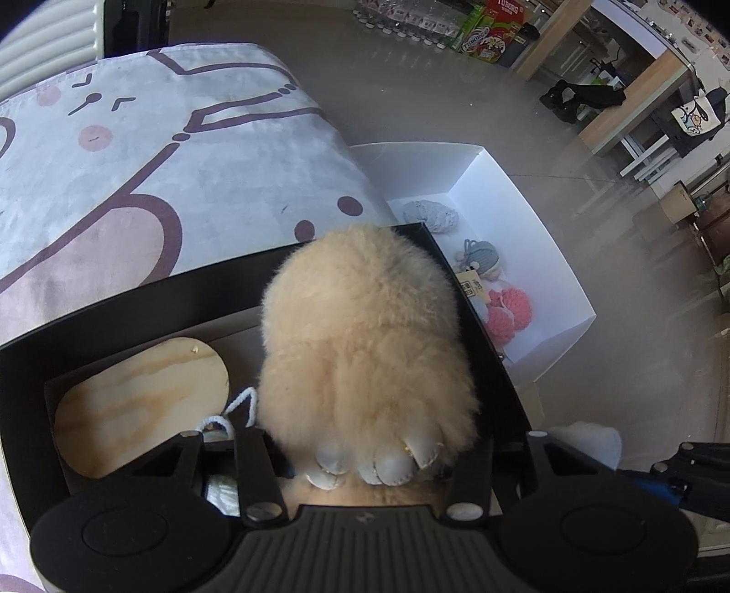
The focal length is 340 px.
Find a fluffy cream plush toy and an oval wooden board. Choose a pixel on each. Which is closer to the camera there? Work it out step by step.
Fluffy cream plush toy: pixel (365, 332), depth ≈ 10.0 cm
Oval wooden board: pixel (136, 402), depth ≈ 12.0 cm
Compare the depths: 10.0 < 12.0
Answer: fluffy cream plush toy
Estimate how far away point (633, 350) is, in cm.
63.6
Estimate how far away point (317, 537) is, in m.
0.054
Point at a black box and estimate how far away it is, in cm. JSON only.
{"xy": [136, 297], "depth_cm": 10.0}
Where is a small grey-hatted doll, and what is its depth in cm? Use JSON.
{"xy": [481, 257], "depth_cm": 46.5}
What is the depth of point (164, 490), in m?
0.061
